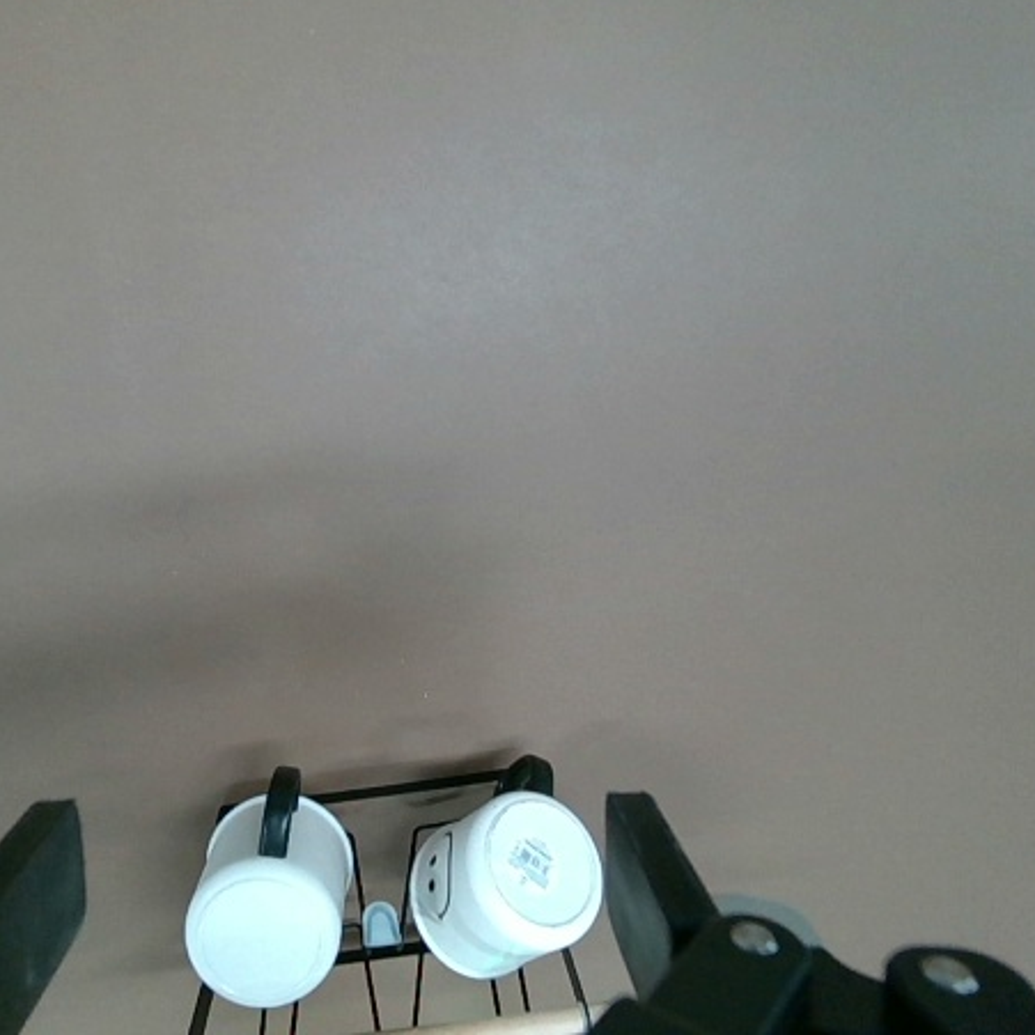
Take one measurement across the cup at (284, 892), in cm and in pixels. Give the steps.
Actual span ≈ 8.0 cm
Endpoints: (206, 868), (342, 910)
Span in the image = √((342 − 206)² + (910 − 868)²) = 142 px
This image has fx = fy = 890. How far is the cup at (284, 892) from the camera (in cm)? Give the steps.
Depth = focal length × actual span ÷ span in the image = 890 × 8.0 ÷ 142 = 50.1 cm
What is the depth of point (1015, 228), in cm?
58.8
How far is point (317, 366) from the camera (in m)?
0.59
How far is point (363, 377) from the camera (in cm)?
59.0
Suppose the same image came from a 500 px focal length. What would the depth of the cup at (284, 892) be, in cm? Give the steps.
Depth = focal length × actual span ÷ span in the image = 500 × 8.0 ÷ 142 = 28.2 cm
